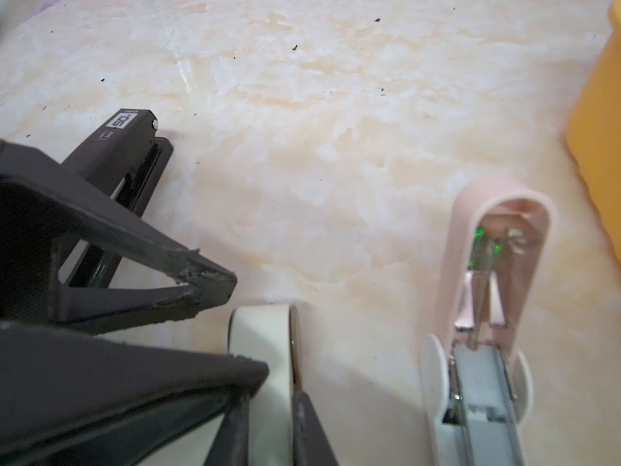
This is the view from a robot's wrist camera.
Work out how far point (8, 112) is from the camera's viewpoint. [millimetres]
Its depth is about 269 mm.
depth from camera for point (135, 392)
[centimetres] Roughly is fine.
The camera is 6 cm from point (135, 392).
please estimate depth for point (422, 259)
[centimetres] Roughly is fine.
17 cm from the camera.
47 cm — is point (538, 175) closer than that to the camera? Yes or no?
yes
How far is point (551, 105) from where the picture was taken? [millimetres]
Roughly 223 mm from the viewpoint.
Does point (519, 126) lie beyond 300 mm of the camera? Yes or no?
no
